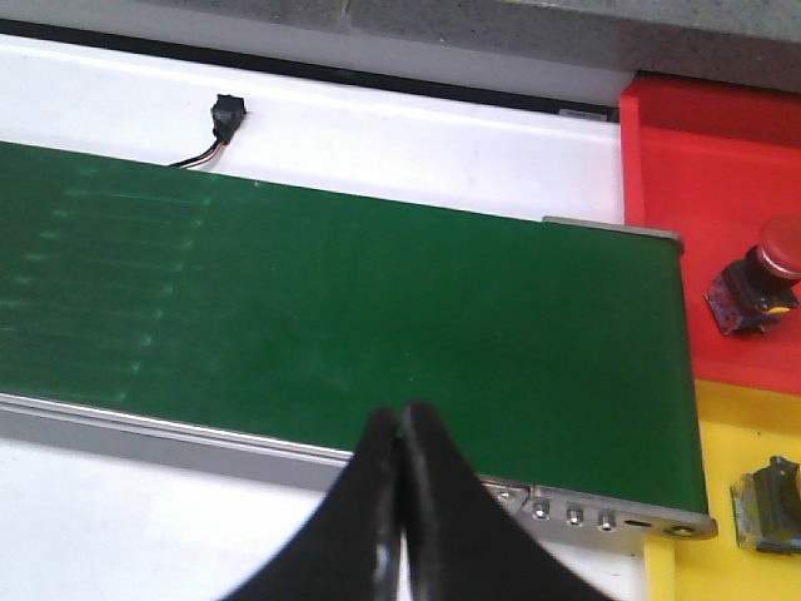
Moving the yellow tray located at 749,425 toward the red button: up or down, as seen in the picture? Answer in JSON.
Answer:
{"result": "up"}
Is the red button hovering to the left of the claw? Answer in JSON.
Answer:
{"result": false}
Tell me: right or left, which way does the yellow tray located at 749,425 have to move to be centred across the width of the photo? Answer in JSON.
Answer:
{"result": "left"}
